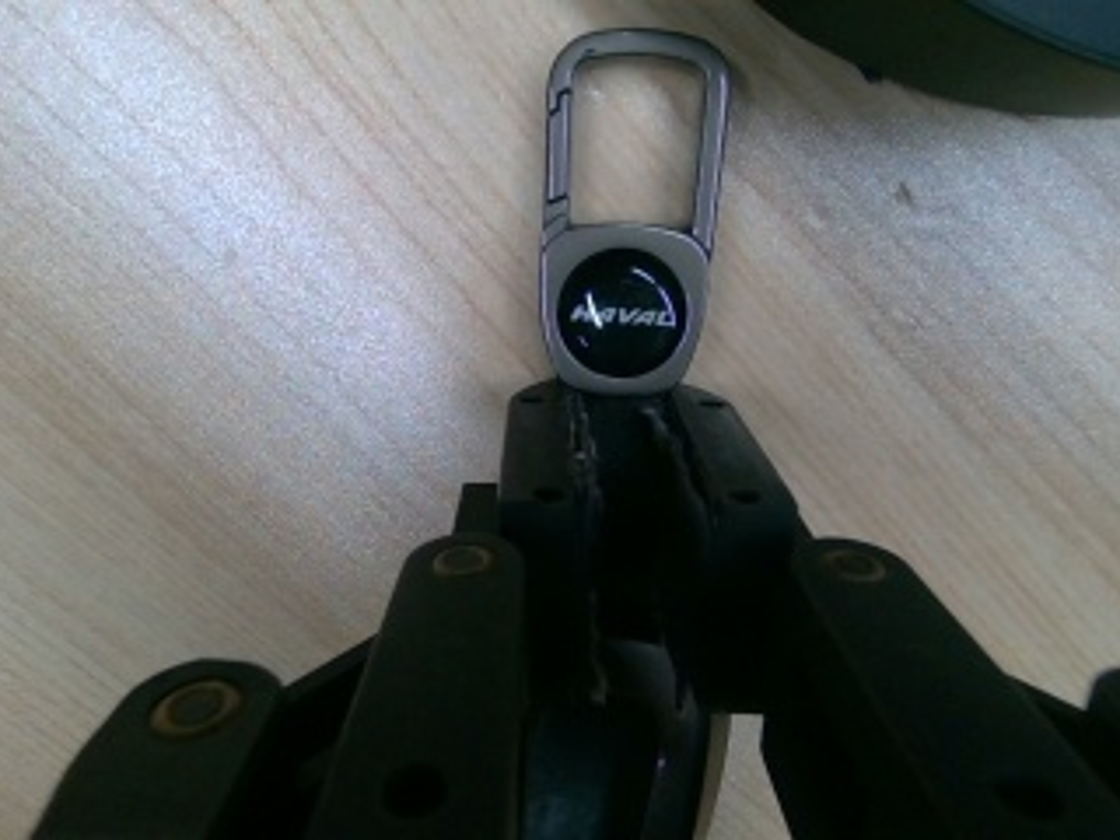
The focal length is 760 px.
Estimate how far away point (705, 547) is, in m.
0.071
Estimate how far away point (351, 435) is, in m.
0.107
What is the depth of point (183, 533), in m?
0.112
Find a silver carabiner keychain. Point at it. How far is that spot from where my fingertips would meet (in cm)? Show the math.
Where the fingertips would meet: pixel (611, 464), depth ≈ 11.2 cm
Silver carabiner keychain: pixel (621, 271), depth ≈ 8.0 cm
Ahead = object depth - fingertip depth = 8.0 - 11.2 = -3.2 cm
Right of the fingertips ≈ -0.2 cm
Down from the fingertips ≈ -2.2 cm
Total distance = sqrt(ahead^2 + right^2 + down^2) = sqrt((-3.2)^2 + (-0.2)^2 + (-2.2)^2) = 3.9 cm
